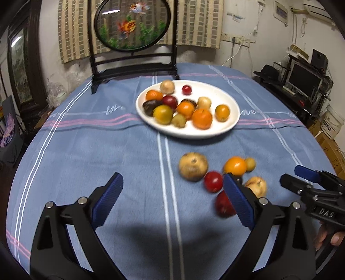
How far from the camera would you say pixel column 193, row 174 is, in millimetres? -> 181 mm or so.
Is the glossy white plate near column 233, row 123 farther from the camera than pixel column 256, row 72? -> nope
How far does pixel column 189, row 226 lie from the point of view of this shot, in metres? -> Pixel column 189, row 226 sits about 0.146 m away.
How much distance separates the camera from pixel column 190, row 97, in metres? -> Roughly 0.378 m from the viewpoint.
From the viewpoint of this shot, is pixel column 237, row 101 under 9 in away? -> nope
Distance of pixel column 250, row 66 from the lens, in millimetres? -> About 1101 mm from the camera.
